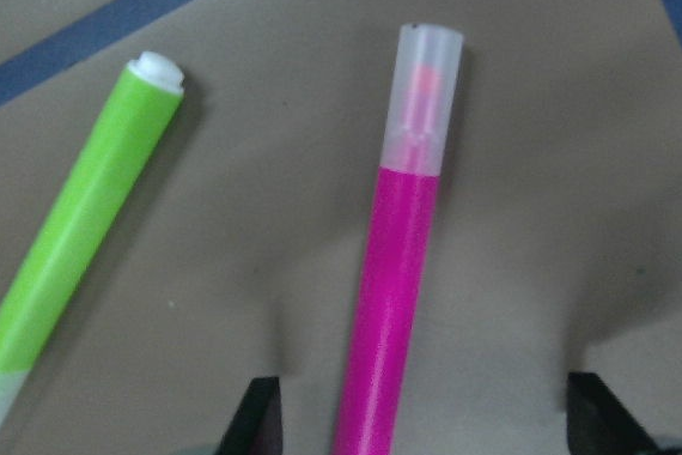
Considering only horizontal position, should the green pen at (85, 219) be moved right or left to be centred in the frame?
Right.

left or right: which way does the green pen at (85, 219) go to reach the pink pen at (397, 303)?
Right.

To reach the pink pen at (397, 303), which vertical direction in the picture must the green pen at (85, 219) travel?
Down.

